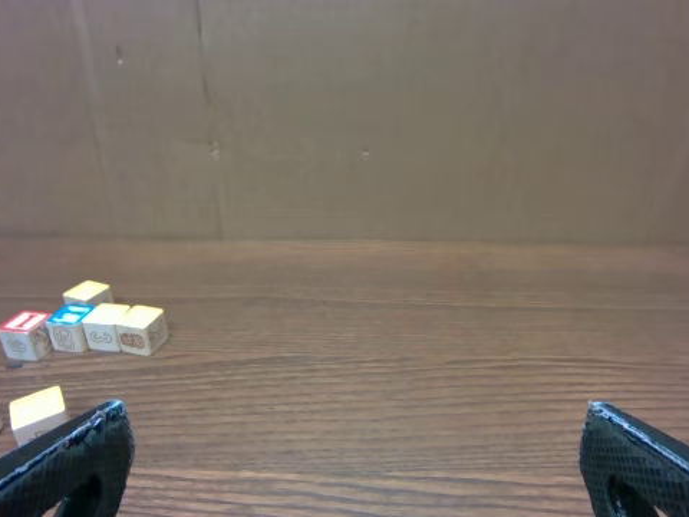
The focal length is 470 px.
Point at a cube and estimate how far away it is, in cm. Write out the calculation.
Location: (23, 332)
Endpoints: (0, 336), (48, 334)
Apparent span = sqrt((48 - 0)^2 + (336 - 334)^2) = 48 px
True span: about 3.9 cm
Depth = focal length * true span / apparent span = 470 * 3.9 / 48 = 38.2 cm
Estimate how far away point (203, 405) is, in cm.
35.6
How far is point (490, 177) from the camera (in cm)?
60.4
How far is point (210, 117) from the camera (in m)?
0.570
